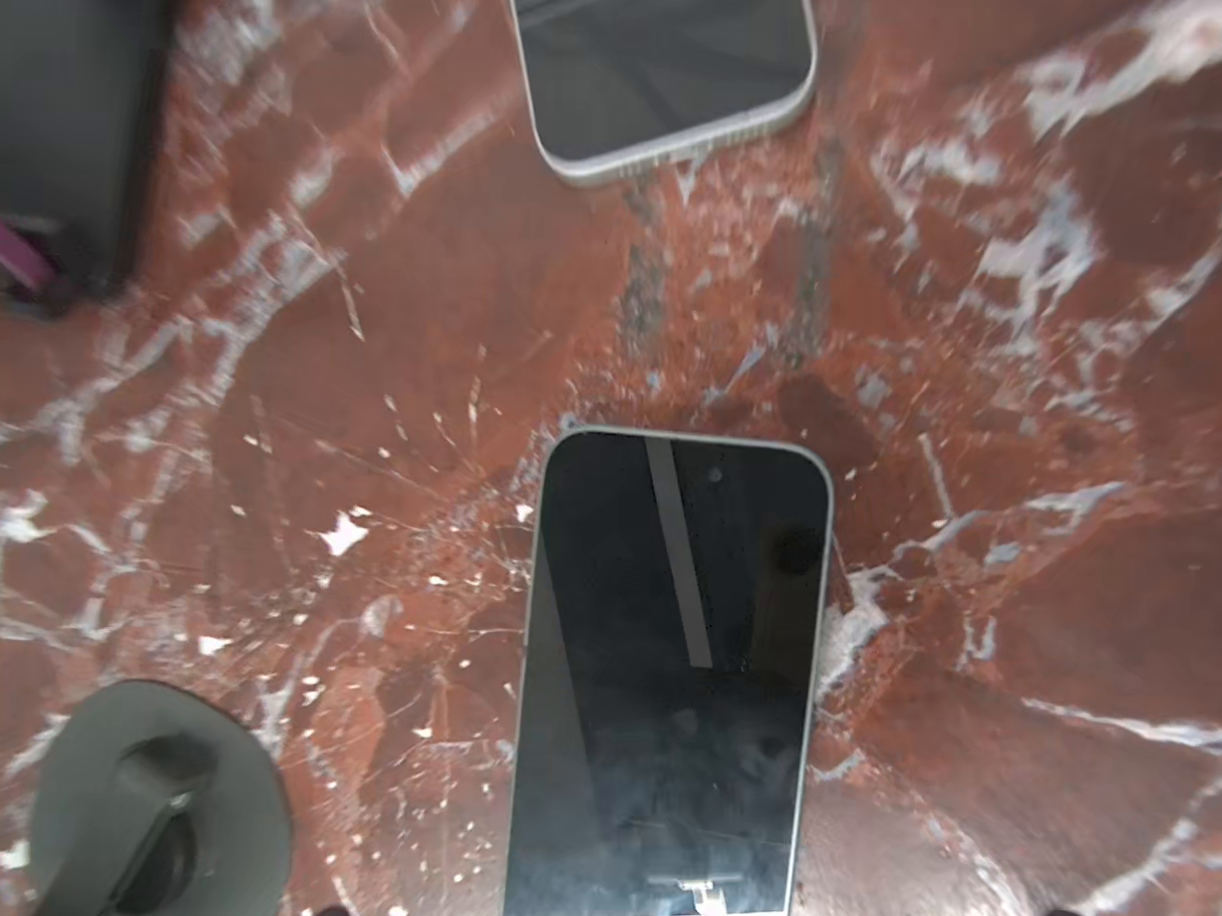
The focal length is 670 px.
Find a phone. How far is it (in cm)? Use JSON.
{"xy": [665, 743], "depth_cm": 16.6}
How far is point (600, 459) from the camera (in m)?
0.17
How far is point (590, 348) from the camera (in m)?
0.17
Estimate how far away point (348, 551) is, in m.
0.18
